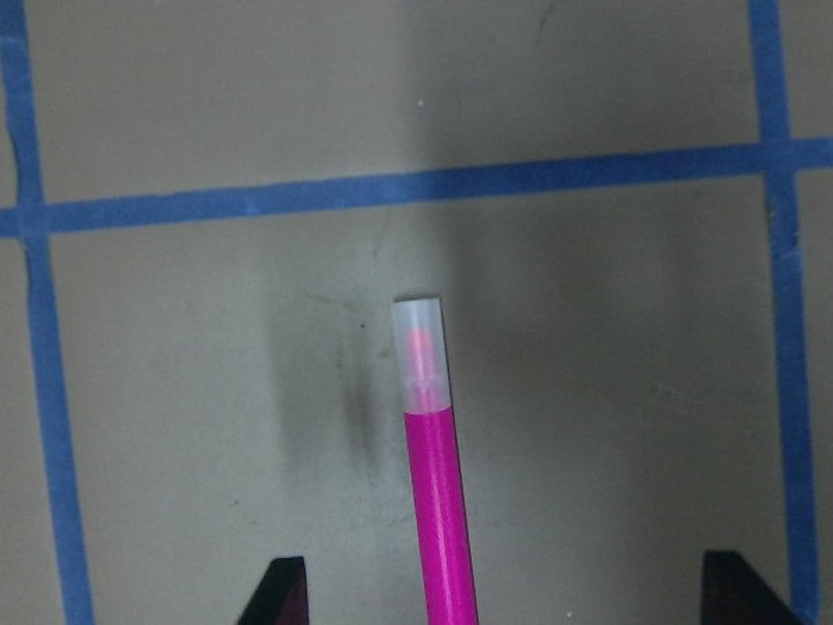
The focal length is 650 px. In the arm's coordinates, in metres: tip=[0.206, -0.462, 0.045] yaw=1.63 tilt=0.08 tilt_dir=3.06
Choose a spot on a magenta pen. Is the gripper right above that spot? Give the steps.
Magenta pen: at (444, 550)
Going straight down, the gripper lands at: (487, 503)
Offset right in the image ≈ -0.015 m
Offset up in the image ≈ -0.013 m
Image right, in the arm's axes = (cos(yaw), sin(yaw)) = (cos(1.63), sin(1.63)) = (-0.059, 0.998)
Image up, in the arm's axes = (-sin(yaw), cos(yaw)) = (-0.998, -0.059)
Move = offset right × image right + offset up × image up = -0.015 × (-0.059, 0.998) + (-0.013) × (-0.998, -0.059) = (0.014, -0.014) m
Target = tip + move = (0.206, -0.462) + (0.014, -0.014) = (0.220, -0.476) m
Distance to move = √(0.014² + (-0.014)²) = 0.01980 m
Lined up (within 0.02 m)? 0.01980 < 0.02, so yes
